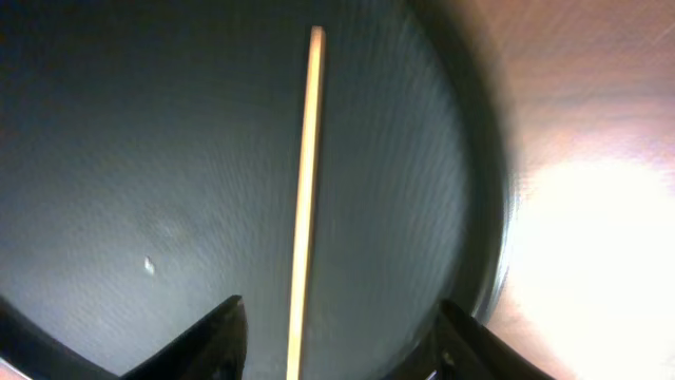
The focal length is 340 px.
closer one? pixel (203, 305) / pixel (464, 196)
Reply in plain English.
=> Of the two, pixel (203, 305) and pixel (464, 196), the one nearest the camera is pixel (464, 196).
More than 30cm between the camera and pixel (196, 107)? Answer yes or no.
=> No
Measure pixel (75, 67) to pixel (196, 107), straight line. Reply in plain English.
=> The vector from pixel (75, 67) to pixel (196, 107) has a length of 6.5cm.
